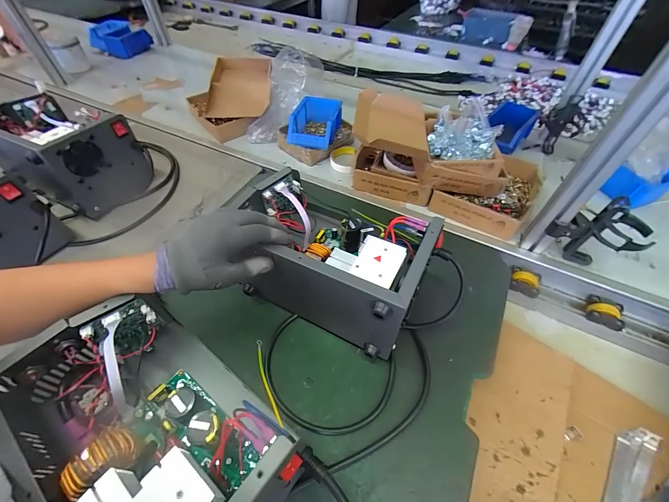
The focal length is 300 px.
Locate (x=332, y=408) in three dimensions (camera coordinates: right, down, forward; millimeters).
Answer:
(-3, 218, 413)

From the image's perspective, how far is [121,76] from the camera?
104.6cm

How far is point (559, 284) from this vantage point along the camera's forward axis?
0.591 meters

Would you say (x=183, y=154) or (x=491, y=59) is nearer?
(x=183, y=154)

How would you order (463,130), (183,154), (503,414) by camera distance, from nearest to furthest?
(503,414) → (463,130) → (183,154)

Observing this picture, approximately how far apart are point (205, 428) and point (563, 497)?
1.634 ft

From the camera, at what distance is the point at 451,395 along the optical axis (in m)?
0.427

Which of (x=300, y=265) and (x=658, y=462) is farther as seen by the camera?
(x=658, y=462)

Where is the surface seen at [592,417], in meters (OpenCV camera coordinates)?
(0.418, 0.270, 0.483)

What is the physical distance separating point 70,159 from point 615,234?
0.980 metres

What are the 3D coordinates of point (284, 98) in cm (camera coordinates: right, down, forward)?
(-14.7, -44.3, 87.1)

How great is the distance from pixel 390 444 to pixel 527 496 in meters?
0.216

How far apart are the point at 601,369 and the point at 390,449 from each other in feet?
1.453

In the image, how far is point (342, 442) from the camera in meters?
0.386

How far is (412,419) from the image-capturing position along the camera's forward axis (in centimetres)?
40.7

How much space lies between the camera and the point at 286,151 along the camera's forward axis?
808mm

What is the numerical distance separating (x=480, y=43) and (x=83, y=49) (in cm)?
167.2

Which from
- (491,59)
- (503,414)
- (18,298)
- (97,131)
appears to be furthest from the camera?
(491,59)

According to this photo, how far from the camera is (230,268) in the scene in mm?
361

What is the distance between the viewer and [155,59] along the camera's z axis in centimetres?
118.6

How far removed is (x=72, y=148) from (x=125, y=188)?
128 mm

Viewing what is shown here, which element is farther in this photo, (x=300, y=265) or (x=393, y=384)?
(x=393, y=384)

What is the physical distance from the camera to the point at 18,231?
20.64 inches
